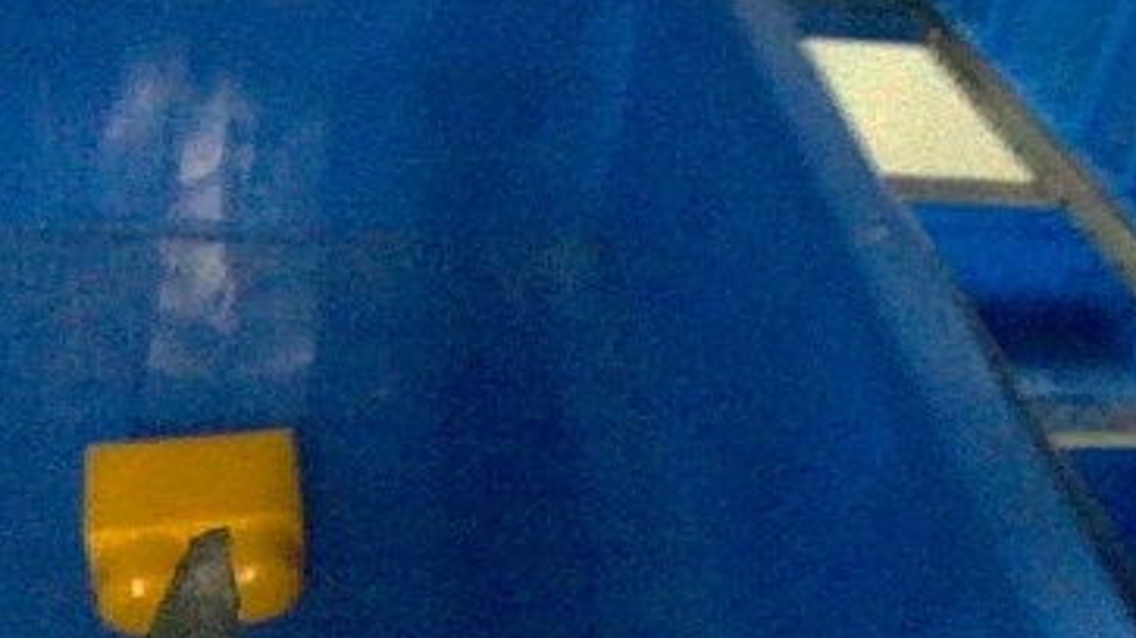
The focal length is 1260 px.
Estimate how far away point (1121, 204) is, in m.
0.73
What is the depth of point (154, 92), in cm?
49.5
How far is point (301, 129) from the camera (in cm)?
51.3
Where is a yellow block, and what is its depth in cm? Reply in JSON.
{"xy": [167, 492], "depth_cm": 38.2}
